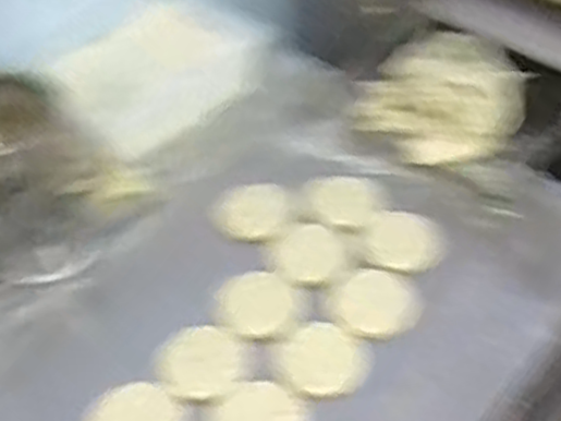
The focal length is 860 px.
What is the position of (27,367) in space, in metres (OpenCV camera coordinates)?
(-0.275, 0.172, 0.958)

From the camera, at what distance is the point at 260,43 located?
49.87 inches

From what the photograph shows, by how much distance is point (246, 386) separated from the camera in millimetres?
906

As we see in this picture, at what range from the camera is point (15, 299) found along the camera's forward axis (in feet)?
3.296

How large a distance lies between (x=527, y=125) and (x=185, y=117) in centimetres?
48.3

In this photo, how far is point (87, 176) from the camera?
1.169 metres

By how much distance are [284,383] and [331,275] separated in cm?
17.6

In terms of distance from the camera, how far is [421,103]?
1.193 meters

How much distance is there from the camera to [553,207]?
107.7 centimetres

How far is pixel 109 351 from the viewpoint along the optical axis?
978 mm

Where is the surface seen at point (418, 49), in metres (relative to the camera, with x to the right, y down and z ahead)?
(0.204, -0.235, 1.265)

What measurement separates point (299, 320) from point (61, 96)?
0.430m

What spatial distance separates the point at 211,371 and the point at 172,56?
0.494 meters

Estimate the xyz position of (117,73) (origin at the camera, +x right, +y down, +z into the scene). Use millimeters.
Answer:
(-214, -179, 1180)

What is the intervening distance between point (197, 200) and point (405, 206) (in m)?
0.268

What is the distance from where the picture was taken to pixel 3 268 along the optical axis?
1.022 meters

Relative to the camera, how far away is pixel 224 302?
3.343 ft
